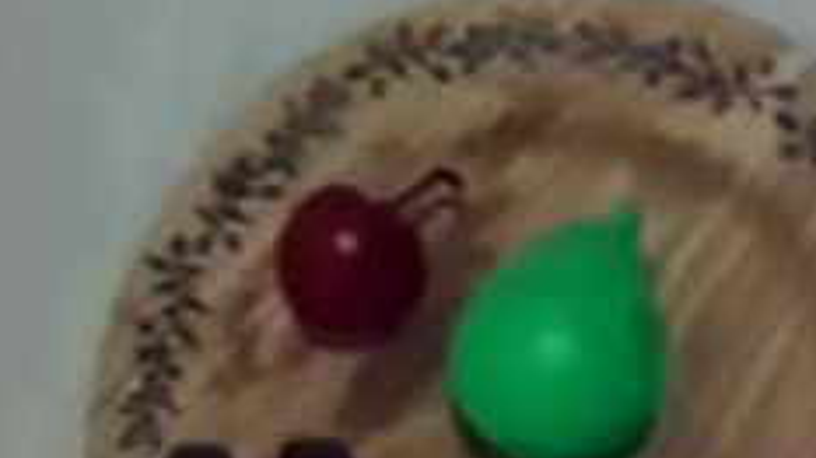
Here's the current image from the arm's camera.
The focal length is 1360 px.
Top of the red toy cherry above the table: 4.7 cm
